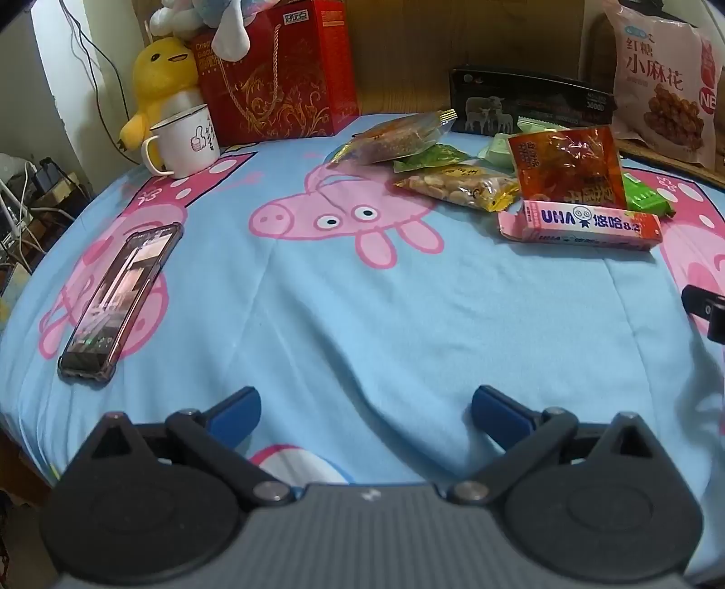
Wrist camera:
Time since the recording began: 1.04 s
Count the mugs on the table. There is one mug on the table.
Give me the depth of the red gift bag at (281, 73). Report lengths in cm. roughly 33.4 centimetres
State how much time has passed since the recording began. 1.04 s
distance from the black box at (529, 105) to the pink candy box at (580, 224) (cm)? roughly 21.3 centimetres
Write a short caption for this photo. A two-fingered gripper reaches over a table with a light blue cartoon pig tablecloth, facing assorted snack packets.
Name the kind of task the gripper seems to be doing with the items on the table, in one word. Grasping
